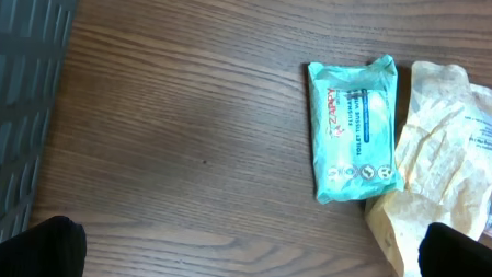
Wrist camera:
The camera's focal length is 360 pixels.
width of the teal packet at pixel <353, 90> in scene: 69mm.
longest extent of the teal packet at pixel <353, 90>: 118mm.
